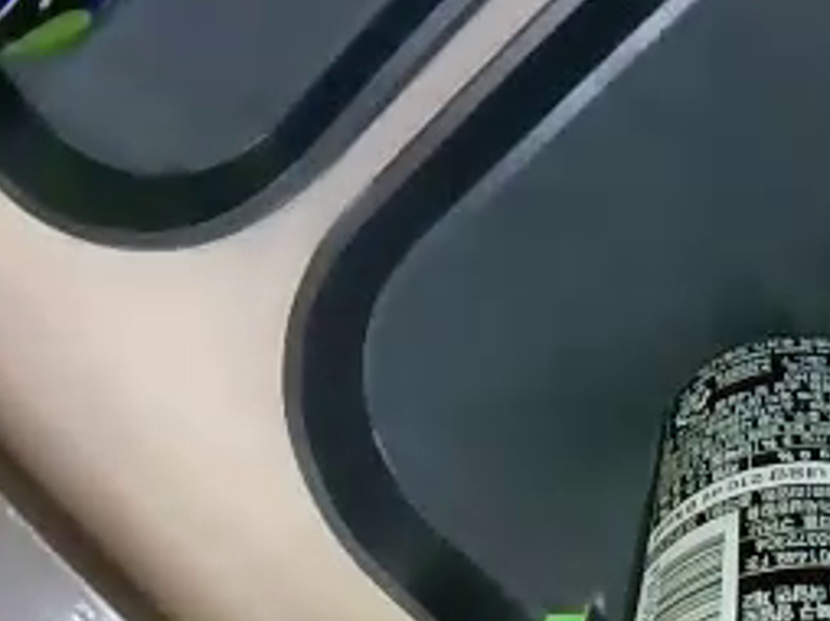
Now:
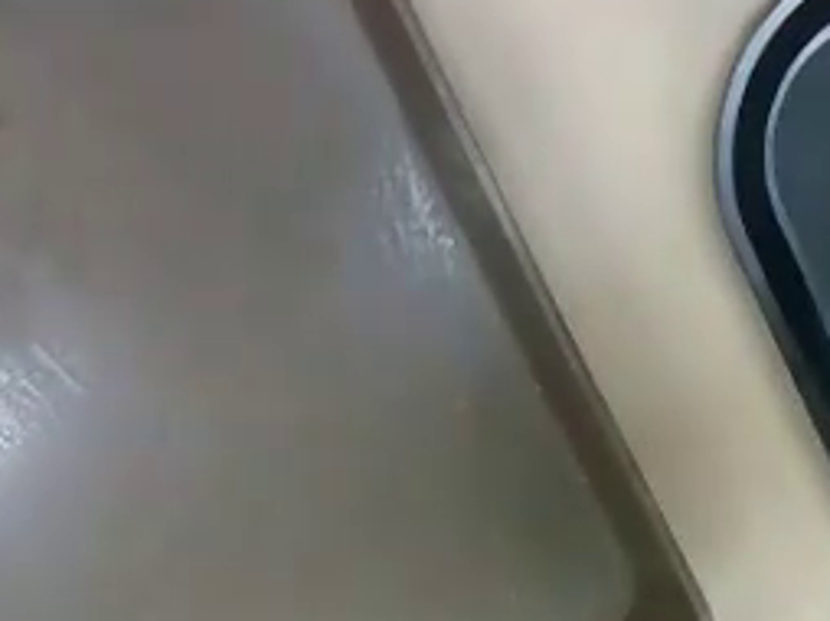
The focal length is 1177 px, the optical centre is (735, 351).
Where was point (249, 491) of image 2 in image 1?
out of view
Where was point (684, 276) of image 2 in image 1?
[367, 596]
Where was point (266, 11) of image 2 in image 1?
out of view
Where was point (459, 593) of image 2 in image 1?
out of view
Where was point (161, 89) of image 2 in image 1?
out of view
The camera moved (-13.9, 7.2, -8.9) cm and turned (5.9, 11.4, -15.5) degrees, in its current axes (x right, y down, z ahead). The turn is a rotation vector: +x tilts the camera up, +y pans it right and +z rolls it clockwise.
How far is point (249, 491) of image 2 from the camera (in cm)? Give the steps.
Match in image 1: out of view, so can't triangulate
Estimated depth ~ 32.8 cm
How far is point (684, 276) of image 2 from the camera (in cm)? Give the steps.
Match in image 1: (367, 596)
Lens distortion: too large to triangulate
Estimated depth ~ 32.7 cm
